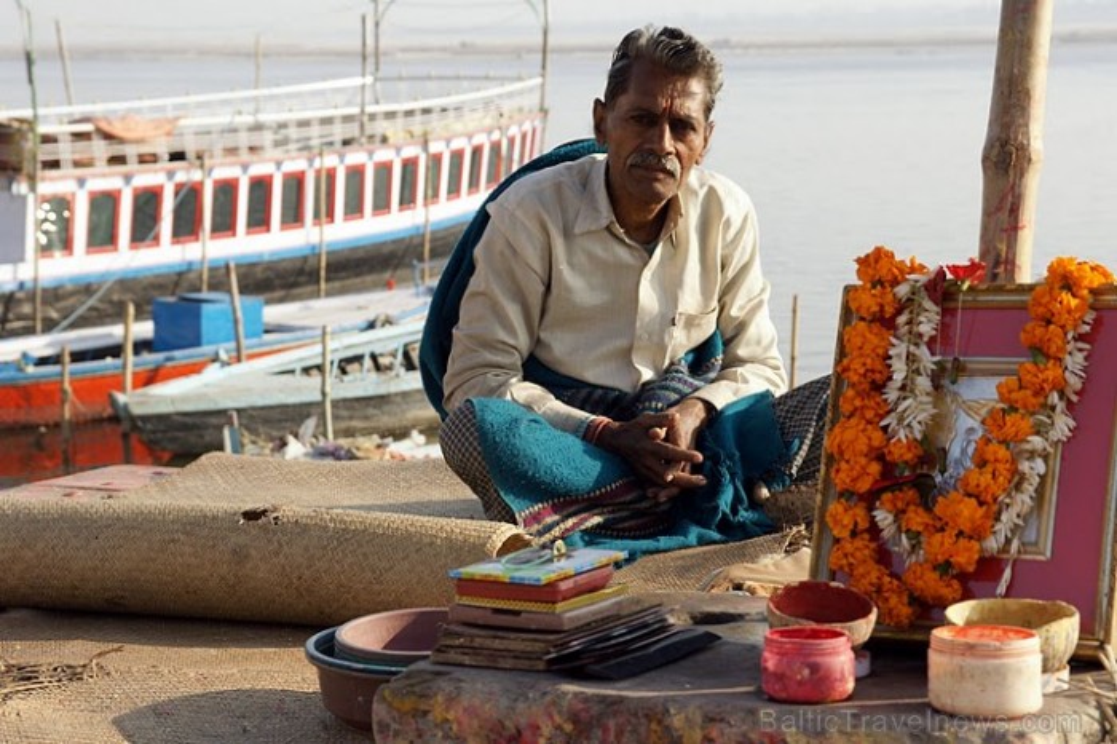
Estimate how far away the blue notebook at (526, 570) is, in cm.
304.3
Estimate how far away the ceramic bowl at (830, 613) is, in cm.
297.9
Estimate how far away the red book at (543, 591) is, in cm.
298.4
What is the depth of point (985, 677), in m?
2.615
